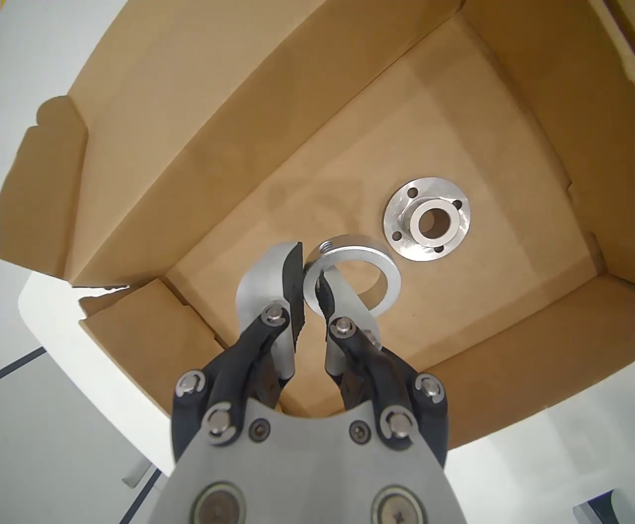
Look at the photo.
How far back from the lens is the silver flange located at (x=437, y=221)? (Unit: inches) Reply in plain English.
The range from the camera to the silver flange located at (x=437, y=221) is 6.2 in.

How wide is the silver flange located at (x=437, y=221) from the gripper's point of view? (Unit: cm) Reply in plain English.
The real width of the silver flange located at (x=437, y=221) is roughly 5.5 cm.

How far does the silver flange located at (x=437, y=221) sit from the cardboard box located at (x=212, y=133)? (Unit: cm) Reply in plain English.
The silver flange located at (x=437, y=221) lies at a distance from the cardboard box located at (x=212, y=133) of about 14.5 cm.

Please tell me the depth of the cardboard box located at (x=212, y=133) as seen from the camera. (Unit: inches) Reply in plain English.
Measured from the camera, the cardboard box located at (x=212, y=133) is 4.6 in away.

